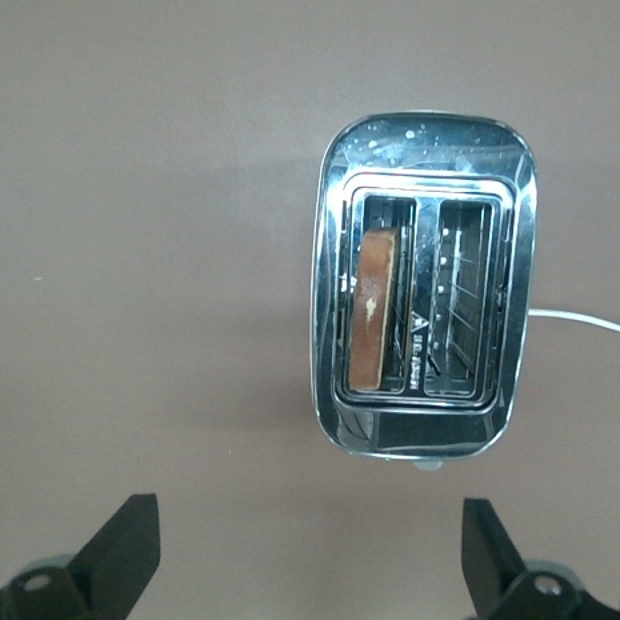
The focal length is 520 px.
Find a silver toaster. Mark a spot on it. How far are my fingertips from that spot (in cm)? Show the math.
Where the fingertips would meet: at (316, 509), depth ≈ 16.4 cm
Silver toaster: at (424, 230), depth ≈ 35.8 cm
Ahead = object depth − fingertip depth = 35.8 − 16.4 = 19.4 cm
Right of the fingertips ≈ 6.2 cm
Down from the fingertips ≈ -12.4 cm
Straight-line distance = √(ahead² + right² + down²) = √(19.4² + 6.2² + (-12.4)²) = 23.8 cm
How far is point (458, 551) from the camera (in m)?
0.60
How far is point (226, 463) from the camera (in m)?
0.58
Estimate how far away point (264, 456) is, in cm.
58.2
